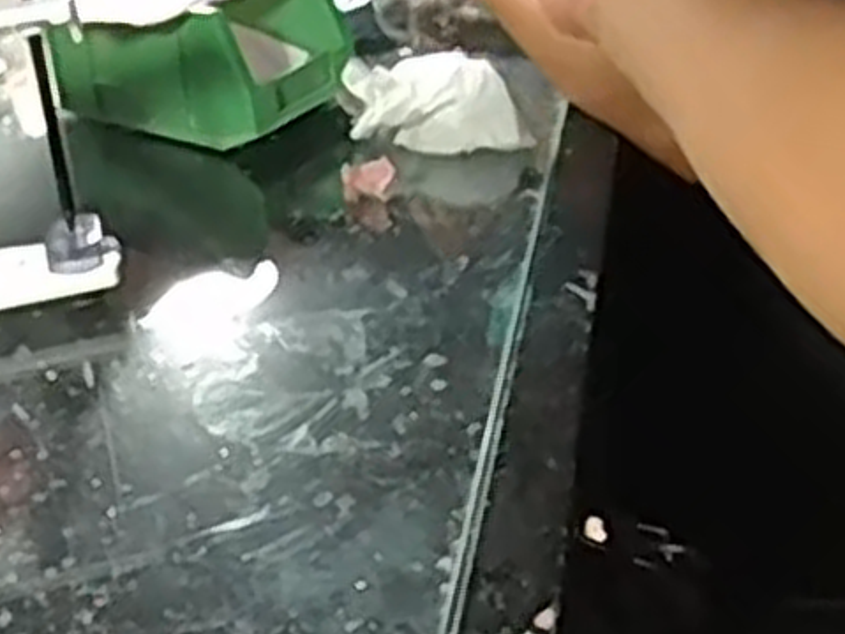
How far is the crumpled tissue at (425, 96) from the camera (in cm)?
74.6
